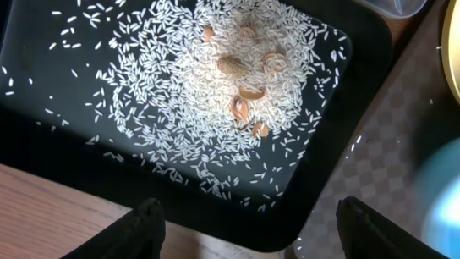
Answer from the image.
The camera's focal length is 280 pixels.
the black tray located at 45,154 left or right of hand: left
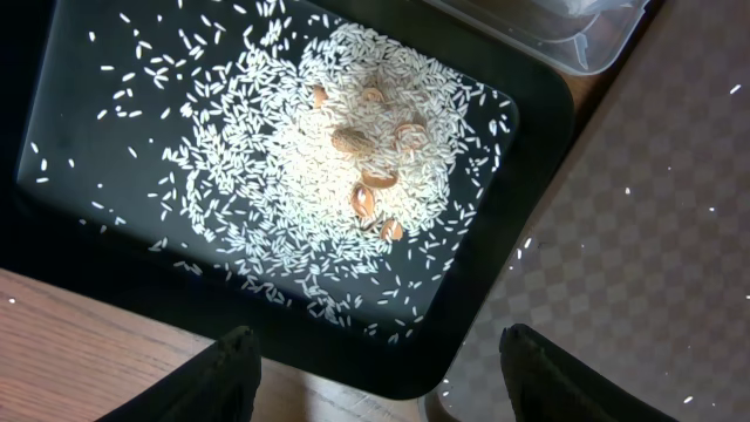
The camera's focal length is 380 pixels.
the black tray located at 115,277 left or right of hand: left
